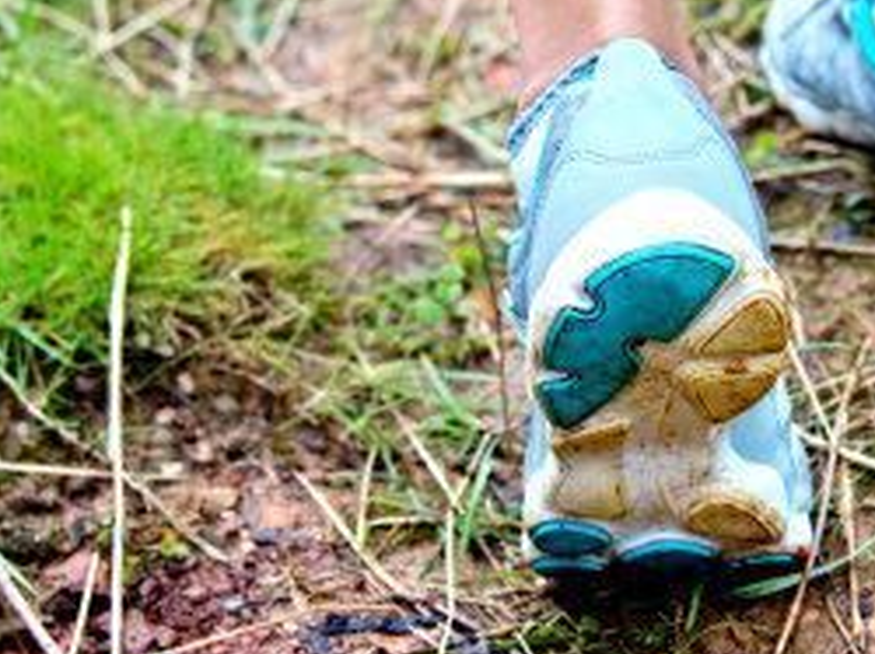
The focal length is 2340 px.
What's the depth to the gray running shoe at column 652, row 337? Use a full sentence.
Along the camera's viewing axis, the gray running shoe at column 652, row 337 is 0.650 metres out.
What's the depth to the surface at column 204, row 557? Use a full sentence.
Along the camera's viewing axis, the surface at column 204, row 557 is 0.802 metres out.
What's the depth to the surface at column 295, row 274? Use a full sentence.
Along the camera's viewing axis, the surface at column 295, row 274 is 0.925 metres out.
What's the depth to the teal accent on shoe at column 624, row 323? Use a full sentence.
Along the camera's viewing axis, the teal accent on shoe at column 624, row 323 is 0.644 metres out.
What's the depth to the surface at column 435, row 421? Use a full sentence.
Along the camera's viewing axis, the surface at column 435, row 421 is 0.857 metres out.
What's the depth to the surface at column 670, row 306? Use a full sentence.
Along the camera's viewing axis, the surface at column 670, row 306 is 0.643 metres out.
